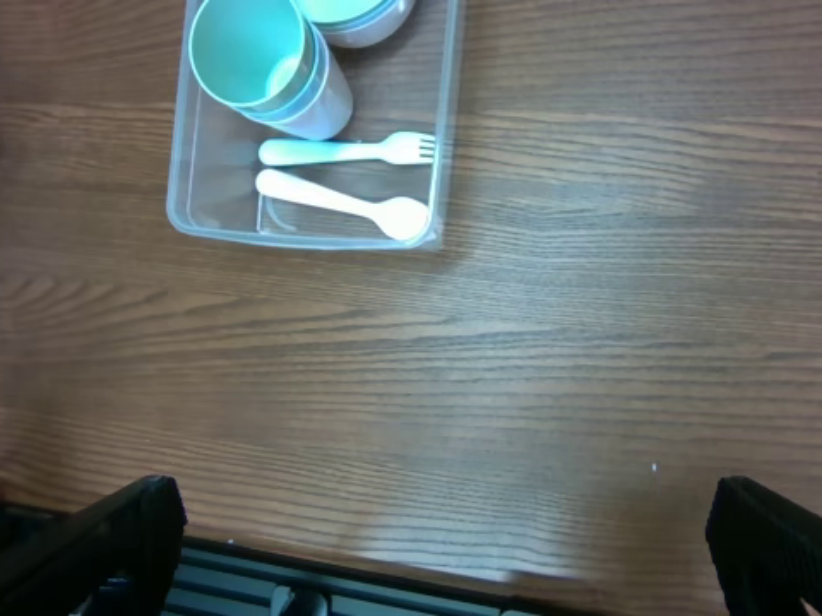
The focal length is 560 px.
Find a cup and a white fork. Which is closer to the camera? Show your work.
Cup: pixel (264, 67), depth ≈ 38.6 cm
White fork: pixel (410, 148), depth ≈ 42.4 cm
Depths: 38.6 < 42.4
Closer: cup
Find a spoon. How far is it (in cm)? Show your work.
Pixel: (398, 214)
Edges: (255, 182), (426, 225)
Size in pixels = sqrt((426 - 255)^2 + (225 - 182)^2) = 176 px
Physical size ≈ 14.6 cm
Depth = focal length * physical size / size in pixels = 560 * 14.6 / 176 = 46.5 cm
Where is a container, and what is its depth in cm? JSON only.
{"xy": [401, 76], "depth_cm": 44.6}
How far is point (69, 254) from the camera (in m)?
0.499
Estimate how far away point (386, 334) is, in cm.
44.0
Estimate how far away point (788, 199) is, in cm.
38.9
